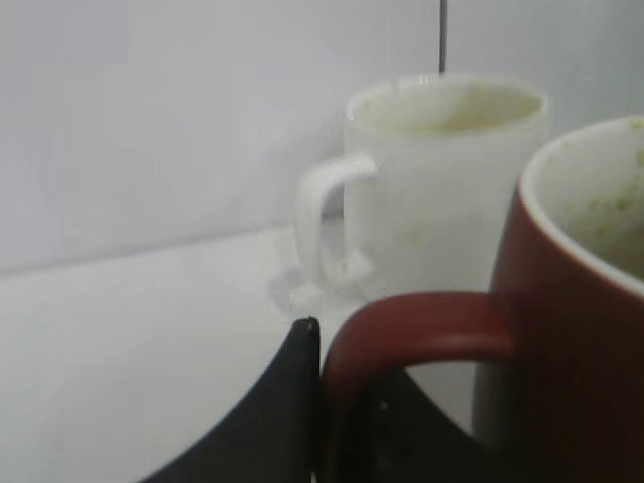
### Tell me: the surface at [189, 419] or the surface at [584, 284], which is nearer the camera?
The surface at [584, 284]

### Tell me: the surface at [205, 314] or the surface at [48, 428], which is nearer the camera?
The surface at [48, 428]

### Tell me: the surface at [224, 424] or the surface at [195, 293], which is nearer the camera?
The surface at [224, 424]

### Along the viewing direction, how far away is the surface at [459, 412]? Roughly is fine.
17 centimetres

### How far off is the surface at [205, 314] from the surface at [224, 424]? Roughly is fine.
16 centimetres

